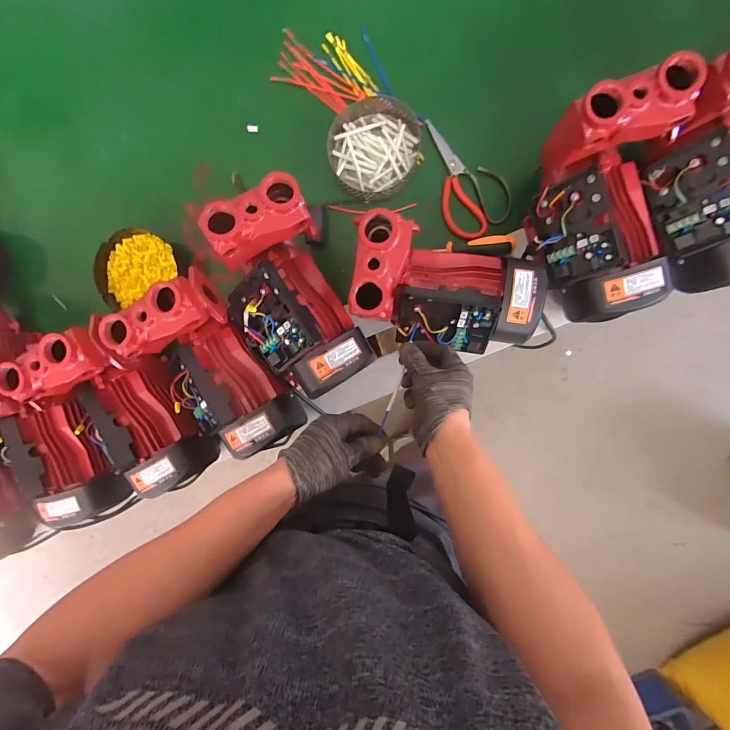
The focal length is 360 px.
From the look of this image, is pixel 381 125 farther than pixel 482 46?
No

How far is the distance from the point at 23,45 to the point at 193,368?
672mm

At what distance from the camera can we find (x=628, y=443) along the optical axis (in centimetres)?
123.5

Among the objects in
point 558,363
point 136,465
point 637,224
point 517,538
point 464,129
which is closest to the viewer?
point 517,538

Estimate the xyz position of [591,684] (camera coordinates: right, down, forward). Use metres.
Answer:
(0.169, 0.238, 0.268)

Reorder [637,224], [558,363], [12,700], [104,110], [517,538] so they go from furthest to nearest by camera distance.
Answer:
[558,363] → [104,110] → [637,224] → [517,538] → [12,700]

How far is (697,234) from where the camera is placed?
444 millimetres

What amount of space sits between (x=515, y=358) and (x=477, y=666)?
1176mm

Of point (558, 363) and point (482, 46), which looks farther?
point (558, 363)

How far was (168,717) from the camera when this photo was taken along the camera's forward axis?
0.176 meters

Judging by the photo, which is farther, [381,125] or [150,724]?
[381,125]

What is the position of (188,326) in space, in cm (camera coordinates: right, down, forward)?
(-21.2, -4.7, 43.3)

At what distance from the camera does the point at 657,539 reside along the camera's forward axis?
122.7cm

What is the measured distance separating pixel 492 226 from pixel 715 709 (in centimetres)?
157.7

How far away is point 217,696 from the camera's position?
7.47 inches

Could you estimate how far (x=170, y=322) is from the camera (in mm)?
424

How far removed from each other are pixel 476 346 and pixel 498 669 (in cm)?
34.2

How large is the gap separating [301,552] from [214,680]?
13.7cm

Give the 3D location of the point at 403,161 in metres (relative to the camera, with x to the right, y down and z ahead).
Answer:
(0.060, -0.312, 0.550)

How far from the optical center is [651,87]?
1.148ft

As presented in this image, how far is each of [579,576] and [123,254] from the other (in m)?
1.646

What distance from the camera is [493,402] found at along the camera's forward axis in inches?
52.80

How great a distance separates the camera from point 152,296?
40.9 centimetres
